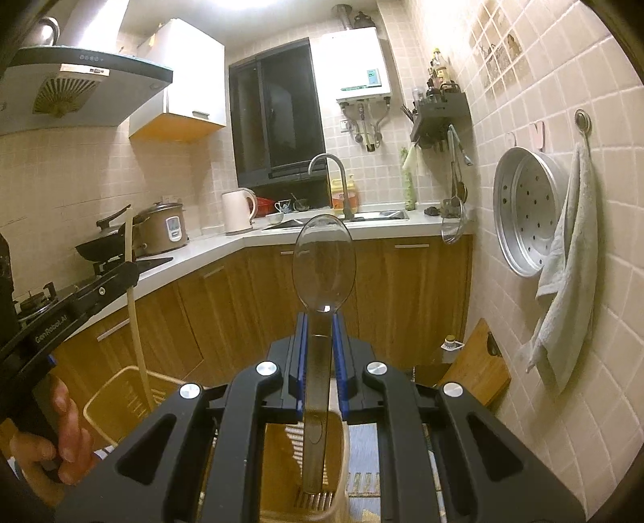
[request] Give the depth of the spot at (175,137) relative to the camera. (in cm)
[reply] Somewhere near 122.5 centimetres.
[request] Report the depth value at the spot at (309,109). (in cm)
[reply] Estimated at 145.2 centimetres.
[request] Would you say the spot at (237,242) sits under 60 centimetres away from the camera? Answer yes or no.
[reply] no
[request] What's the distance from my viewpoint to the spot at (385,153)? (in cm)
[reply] It's 138.5 centimetres away.
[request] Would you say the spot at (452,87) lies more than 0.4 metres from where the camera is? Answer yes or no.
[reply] yes
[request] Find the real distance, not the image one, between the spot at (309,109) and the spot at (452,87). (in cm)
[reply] Around 105.2 centimetres, point to point.
